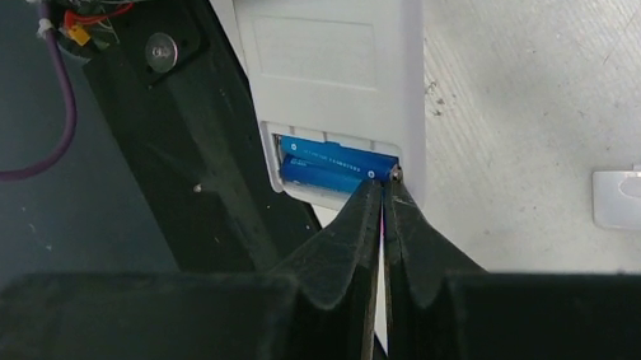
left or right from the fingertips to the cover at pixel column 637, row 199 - Right
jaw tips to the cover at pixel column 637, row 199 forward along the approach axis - 7.1 cm
